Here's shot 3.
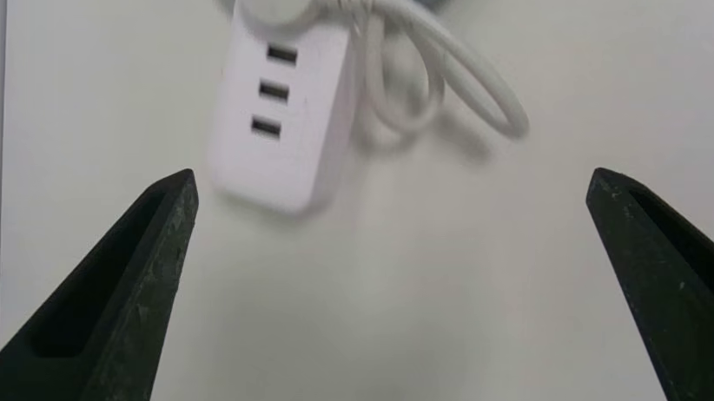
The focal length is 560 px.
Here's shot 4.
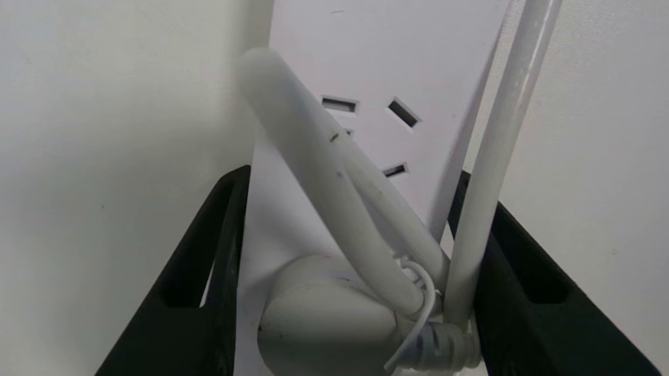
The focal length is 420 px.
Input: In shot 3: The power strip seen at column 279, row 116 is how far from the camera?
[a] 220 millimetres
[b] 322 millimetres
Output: a
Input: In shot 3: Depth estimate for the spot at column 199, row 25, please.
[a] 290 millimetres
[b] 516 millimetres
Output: a
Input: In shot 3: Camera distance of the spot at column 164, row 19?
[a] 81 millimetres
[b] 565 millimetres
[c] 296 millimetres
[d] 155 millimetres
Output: c
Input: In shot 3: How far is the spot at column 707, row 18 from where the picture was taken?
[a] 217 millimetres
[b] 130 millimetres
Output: a
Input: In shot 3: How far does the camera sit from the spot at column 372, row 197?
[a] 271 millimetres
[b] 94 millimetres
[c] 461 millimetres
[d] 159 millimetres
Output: a
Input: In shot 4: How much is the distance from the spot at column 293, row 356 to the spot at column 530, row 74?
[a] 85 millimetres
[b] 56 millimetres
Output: a
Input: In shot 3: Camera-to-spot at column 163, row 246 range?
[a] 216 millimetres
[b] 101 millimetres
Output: b
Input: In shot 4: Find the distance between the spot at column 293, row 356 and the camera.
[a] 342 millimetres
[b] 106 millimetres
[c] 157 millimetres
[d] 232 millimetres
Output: b
